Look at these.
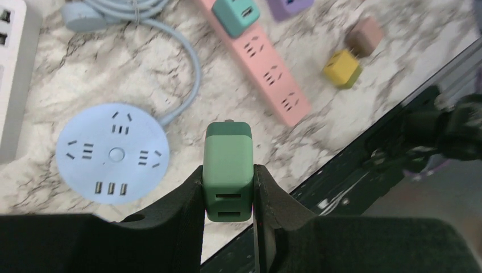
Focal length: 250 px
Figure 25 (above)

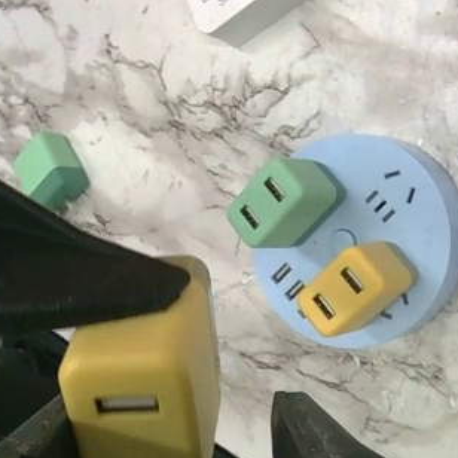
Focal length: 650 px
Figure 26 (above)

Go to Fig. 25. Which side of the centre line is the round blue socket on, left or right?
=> left
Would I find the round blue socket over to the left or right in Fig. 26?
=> right
